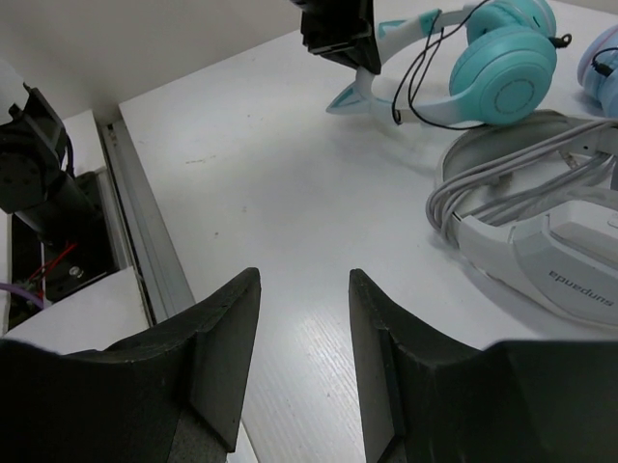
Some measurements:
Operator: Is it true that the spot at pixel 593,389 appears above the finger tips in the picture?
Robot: no
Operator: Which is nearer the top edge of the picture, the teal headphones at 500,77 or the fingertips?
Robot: the teal headphones at 500,77
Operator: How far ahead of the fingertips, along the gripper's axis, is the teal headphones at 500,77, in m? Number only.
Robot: 0.217
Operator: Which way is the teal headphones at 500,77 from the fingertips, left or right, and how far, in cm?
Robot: 15.7 to the right
